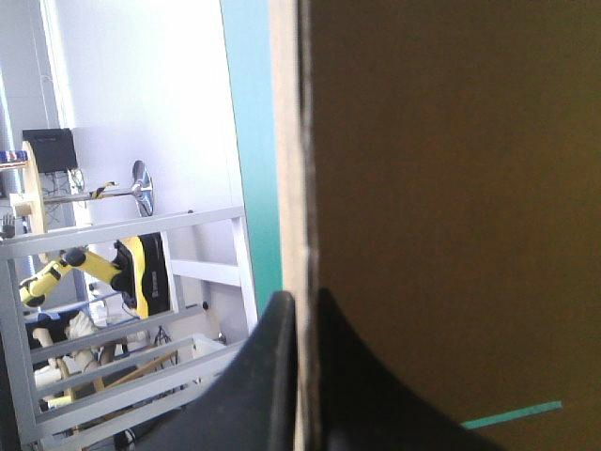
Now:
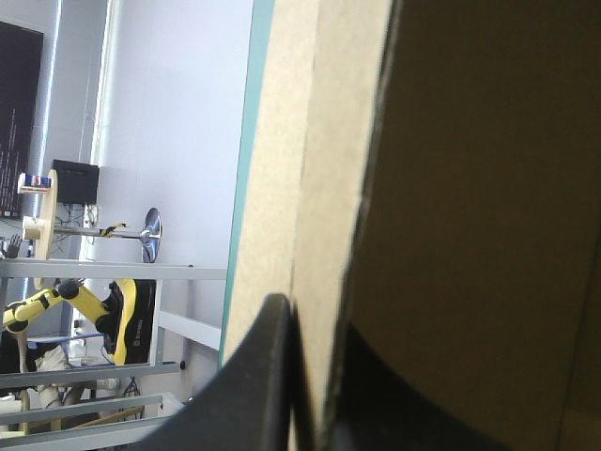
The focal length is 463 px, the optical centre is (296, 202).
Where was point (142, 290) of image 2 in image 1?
[148, 244]
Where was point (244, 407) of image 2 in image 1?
on the gripper
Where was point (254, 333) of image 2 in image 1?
on the gripper
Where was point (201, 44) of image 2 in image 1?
out of view
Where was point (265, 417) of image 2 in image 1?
on the gripper
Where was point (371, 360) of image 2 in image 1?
on the gripper
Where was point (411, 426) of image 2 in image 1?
on the gripper
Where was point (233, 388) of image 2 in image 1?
on the gripper
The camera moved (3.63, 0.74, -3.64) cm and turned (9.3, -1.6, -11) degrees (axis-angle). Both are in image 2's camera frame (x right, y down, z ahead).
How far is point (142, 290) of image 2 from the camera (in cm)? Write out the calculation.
Same point in image 1: (148, 244)
Lens distortion: small
With the camera's turn undone = (148, 244) rotated by (-9.3, 1.6, 11) degrees = (146, 292)
Parallax in x = 146 - 142 = 4 px, too small to triangulate
Estimated depth: about 249.5 cm
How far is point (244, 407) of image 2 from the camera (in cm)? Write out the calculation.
Same point in image 1: it moves with the camera, so can't triangulate
Estimated depth: about 6.9 cm
